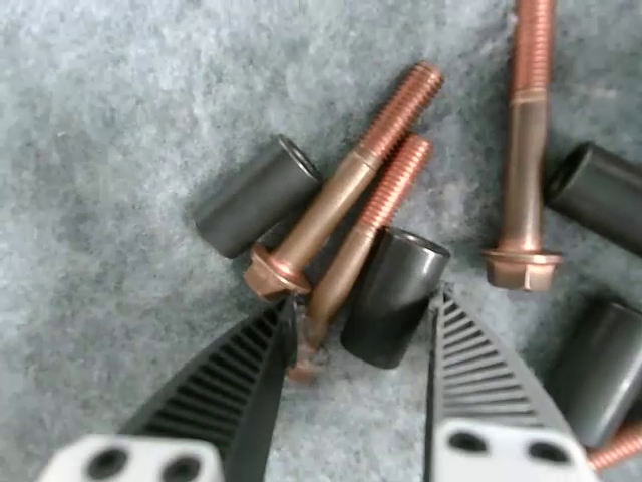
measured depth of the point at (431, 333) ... 10.9 cm
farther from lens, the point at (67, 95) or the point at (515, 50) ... the point at (67, 95)
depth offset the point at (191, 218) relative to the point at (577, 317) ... 2.0 cm
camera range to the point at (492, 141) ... 12.0 cm
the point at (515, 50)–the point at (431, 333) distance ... 7.4 cm
